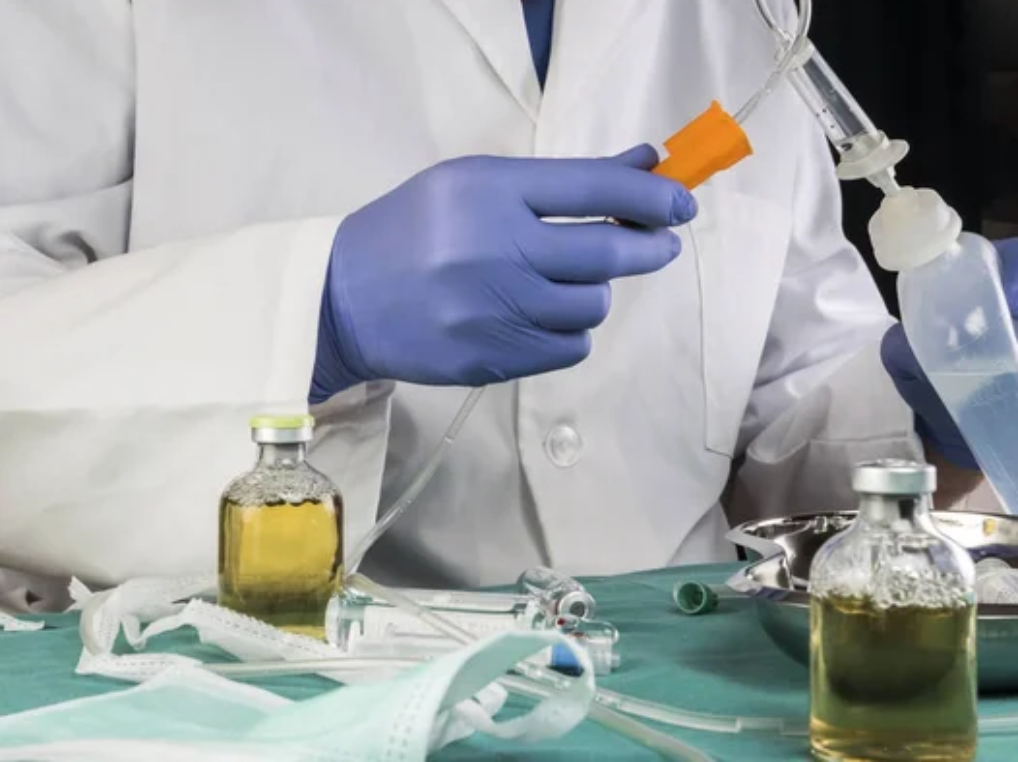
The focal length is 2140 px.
### The glass vial near (281, 532) — how wide is it in reality (mm)?
About 40 millimetres

### The blue latex glove near (490, 269) — how wide is it in reality (mm)?
About 82 millimetres

### The white bottle cap near (912, 229) — how wide is it in reality (mm)?
About 30 millimetres

### The syringe barrel near (831, 101) — how wide is it in reality (mm)?
About 14 millimetres

### Tell me the distance from the viewpoint to the syringe barrel near (831, 101). (Unit: mm)
About 739 millimetres

### How far off is the white bottle cap near (912, 229) from whoever took this picture (mm)?
About 715 millimetres

### What distance separates the glass vial near (281, 532) from the camera (mm)?
About 696 millimetres

